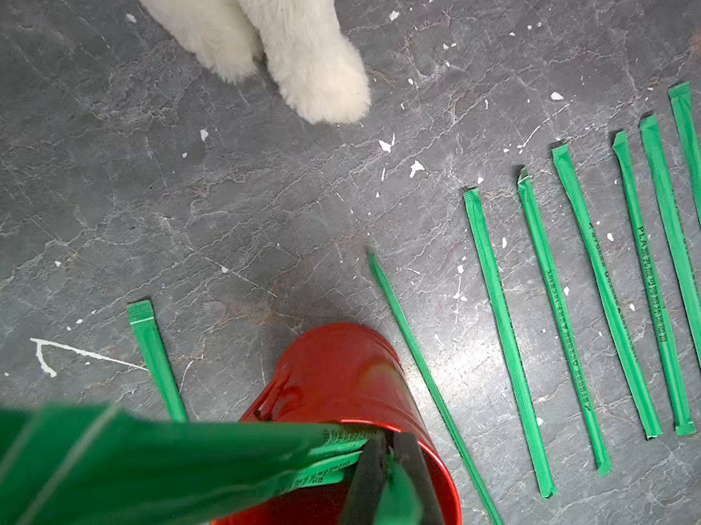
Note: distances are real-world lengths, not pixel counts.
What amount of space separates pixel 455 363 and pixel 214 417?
16.6cm

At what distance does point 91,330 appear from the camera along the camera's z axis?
0.233 metres

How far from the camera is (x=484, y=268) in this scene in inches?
9.31

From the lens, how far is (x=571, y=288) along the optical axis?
243 millimetres

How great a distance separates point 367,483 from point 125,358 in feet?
0.703

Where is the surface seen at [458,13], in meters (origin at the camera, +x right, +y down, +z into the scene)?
(0.071, -0.151, 0.220)

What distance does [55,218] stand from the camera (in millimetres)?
225

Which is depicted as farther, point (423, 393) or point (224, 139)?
point (423, 393)

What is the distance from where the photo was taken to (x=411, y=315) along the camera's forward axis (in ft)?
0.787

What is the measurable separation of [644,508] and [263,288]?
0.353 m

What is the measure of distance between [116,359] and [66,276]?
0.179ft

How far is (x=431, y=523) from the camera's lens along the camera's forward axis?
0.204 ft

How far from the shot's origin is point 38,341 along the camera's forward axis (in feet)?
0.764

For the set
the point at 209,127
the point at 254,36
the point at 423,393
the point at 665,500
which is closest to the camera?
the point at 254,36

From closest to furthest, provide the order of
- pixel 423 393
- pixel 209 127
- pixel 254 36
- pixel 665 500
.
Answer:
1. pixel 254 36
2. pixel 209 127
3. pixel 423 393
4. pixel 665 500

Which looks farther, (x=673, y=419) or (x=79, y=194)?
(x=673, y=419)

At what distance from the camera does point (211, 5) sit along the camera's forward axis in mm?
180

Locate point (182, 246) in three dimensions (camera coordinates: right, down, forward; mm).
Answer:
(-101, -9, 230)

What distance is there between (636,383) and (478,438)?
134 mm

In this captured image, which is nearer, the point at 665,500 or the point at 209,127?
the point at 209,127

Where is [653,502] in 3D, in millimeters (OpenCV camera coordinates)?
(256, 191, 267)

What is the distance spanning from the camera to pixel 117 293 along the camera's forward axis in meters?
0.231

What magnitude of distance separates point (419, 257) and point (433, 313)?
0.126 ft
